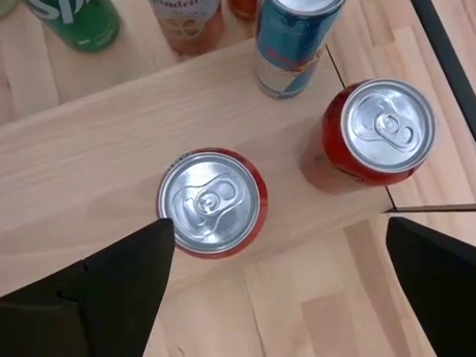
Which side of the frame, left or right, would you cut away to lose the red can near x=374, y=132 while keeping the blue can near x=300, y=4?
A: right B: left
A
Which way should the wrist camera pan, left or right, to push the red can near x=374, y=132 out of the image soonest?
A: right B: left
B
